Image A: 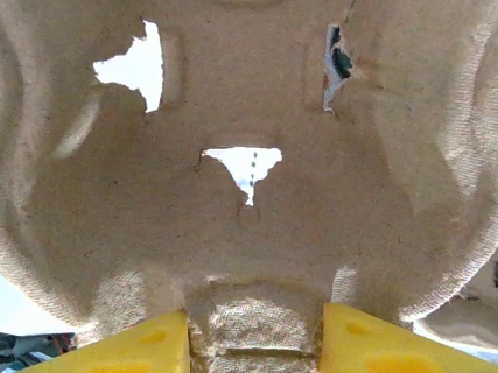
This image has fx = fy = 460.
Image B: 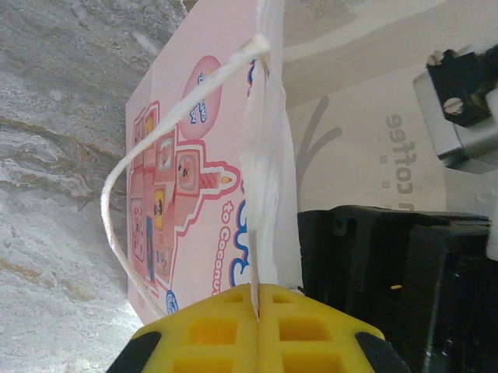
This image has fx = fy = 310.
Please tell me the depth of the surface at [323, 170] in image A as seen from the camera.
10.9 cm

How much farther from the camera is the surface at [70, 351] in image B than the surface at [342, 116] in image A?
17.8 cm

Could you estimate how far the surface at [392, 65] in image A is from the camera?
9.4 cm

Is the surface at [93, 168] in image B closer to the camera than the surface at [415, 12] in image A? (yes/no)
No

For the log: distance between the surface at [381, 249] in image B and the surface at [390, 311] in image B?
1.8 cm

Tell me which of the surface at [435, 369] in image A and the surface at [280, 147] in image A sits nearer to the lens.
The surface at [435, 369] in image A

